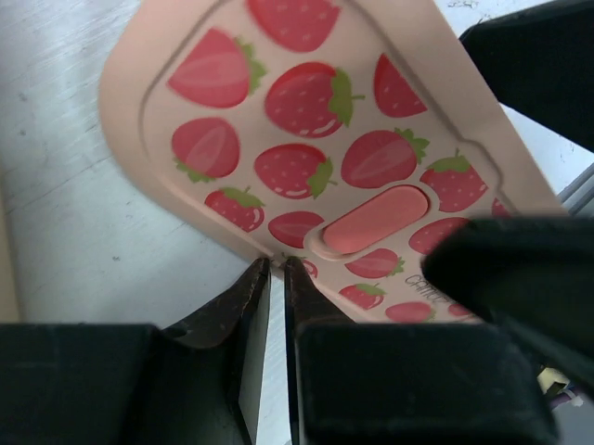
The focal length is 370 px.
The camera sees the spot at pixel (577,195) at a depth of 10.1 inches.
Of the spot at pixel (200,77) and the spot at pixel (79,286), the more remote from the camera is the spot at pixel (79,286).
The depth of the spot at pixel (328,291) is 6.4 inches.
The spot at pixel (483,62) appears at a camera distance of 4.0 inches.
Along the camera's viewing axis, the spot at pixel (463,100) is 3.9 inches out.
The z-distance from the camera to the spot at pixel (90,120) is 4.7 inches.
